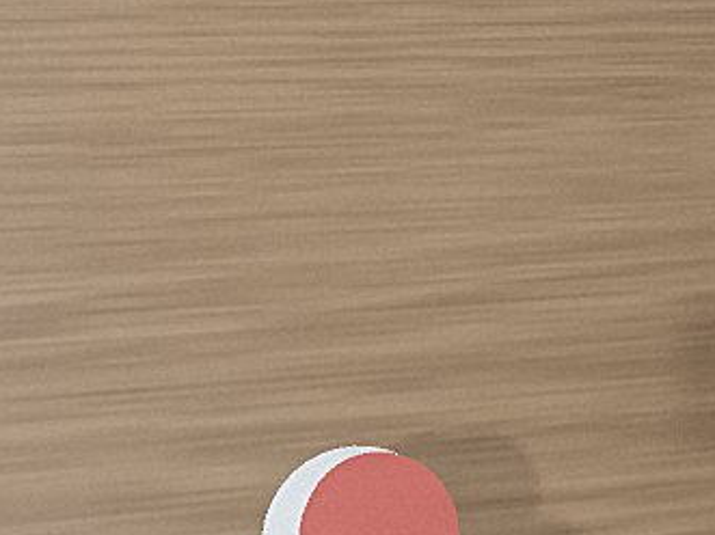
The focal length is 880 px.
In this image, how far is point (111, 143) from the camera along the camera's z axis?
0.983 feet

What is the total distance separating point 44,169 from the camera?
11.54 inches

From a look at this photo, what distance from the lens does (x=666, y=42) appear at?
344mm

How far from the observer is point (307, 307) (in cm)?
28.5

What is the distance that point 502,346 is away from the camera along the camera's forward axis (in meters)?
0.29

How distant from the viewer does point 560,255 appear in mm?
303

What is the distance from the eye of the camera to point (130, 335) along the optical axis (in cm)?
27.4

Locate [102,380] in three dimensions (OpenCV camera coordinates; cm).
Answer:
(-7.8, 3.5, 26.8)

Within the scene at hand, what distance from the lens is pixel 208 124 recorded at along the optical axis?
0.31 metres

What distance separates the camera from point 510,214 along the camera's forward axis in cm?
30.7

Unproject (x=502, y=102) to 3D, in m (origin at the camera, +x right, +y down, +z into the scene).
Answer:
(0.053, -0.060, 0.324)
